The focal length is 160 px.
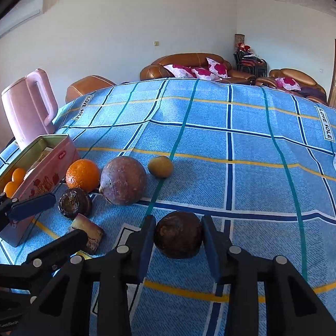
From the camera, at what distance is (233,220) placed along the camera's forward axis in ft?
0.433

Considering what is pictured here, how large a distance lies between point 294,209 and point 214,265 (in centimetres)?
12.1

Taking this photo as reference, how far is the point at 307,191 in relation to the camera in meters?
0.132

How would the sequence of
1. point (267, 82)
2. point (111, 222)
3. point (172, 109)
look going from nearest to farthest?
1. point (111, 222)
2. point (172, 109)
3. point (267, 82)

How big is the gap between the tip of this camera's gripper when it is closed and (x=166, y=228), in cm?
2.7

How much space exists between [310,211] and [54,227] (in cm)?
29.2

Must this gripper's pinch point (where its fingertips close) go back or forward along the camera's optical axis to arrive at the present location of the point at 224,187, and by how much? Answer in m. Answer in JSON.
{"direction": "forward", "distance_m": 0.038}

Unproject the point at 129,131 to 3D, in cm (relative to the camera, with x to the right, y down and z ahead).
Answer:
(-7.0, -6.6, 28.1)

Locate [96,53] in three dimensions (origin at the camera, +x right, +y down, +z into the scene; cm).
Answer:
(-103.8, -164.7, 166.5)

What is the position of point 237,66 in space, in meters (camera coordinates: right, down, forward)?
(1.621, -2.513, 3.014)

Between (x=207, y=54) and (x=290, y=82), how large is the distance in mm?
1721

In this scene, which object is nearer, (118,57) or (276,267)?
(276,267)

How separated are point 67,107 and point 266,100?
1.878 feet

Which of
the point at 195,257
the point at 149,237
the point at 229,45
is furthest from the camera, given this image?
the point at 229,45

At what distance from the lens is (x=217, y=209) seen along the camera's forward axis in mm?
145

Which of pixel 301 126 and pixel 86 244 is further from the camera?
pixel 301 126

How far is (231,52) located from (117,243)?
4422 mm

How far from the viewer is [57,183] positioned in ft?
0.669

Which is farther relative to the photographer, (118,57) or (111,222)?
(118,57)

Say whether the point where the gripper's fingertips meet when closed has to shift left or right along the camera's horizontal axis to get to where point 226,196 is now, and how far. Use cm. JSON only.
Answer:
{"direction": "right", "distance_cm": 5.1}

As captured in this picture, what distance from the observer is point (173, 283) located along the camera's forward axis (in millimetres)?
99

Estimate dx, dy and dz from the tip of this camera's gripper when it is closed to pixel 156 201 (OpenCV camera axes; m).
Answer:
(-0.020, -0.010, 0.037)

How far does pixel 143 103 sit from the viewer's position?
337 millimetres

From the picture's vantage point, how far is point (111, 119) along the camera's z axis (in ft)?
1.097

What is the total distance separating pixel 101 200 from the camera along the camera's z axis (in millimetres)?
171

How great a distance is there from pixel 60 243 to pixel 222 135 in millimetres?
245

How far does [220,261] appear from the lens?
6.7 cm
